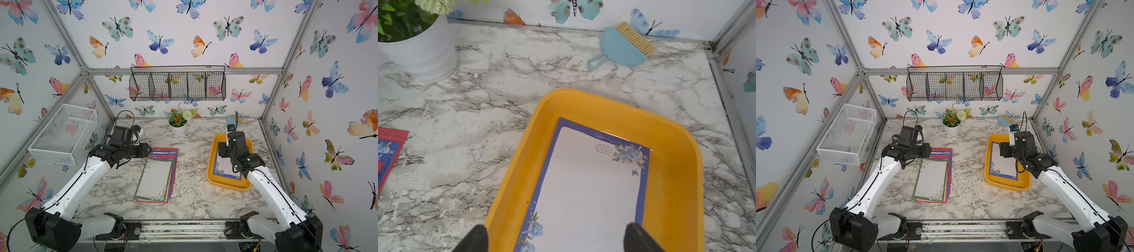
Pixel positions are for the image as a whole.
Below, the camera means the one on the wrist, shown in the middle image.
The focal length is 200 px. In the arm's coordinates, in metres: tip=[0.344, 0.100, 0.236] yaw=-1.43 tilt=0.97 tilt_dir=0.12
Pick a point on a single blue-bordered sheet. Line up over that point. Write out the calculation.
Single blue-bordered sheet: at (585, 202)
Where the gripper would land: (546, 240)
Offset right in the picture ~ 0.058 m
Offset up in the picture ~ 0.048 m
Picture right, in the arm's axes = (cos(yaw), sin(yaw)) = (cos(-1.43), sin(-1.43)) = (0.140, -0.990)
Picture up, in the arm's axes = (-sin(yaw), cos(yaw)) = (0.990, 0.140)
Move = offset right * picture right + offset up * picture up = 0.058 * (0.140, -0.990) + 0.048 * (0.990, 0.140) = (0.056, -0.051) m
Target = tip + move = (0.344, 0.100) + (0.056, -0.051) = (0.400, 0.049) m
Length of the move = sqrt(0.056**2 + (-0.051)**2) = 0.076 m
Lined up to begin with (within 0.02 m)? 0.076 >= 0.02, so no
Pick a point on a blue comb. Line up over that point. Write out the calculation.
Blue comb: at (619, 47)
Where the gripper would land: (546, 240)
Offset right in the picture ~ 0.155 m
Offset up in the picture ~ 0.358 m
Picture right, in the arm's axes = (cos(yaw), sin(yaw)) = (cos(-1.43), sin(-1.43)) = (0.140, -0.990)
Picture up, in the arm's axes = (-sin(yaw), cos(yaw)) = (0.990, 0.140)
Move = offset right * picture right + offset up * picture up = 0.155 * (0.140, -0.990) + 0.358 * (0.990, 0.140) = (0.376, -0.103) m
Target = tip + move = (0.344, 0.100) + (0.376, -0.103) = (0.720, -0.003) m
Length of the move = sqrt(0.376**2 + (-0.103)**2) = 0.390 m
Lined up to begin with (within 0.02 m)? 0.390 >= 0.02, so no
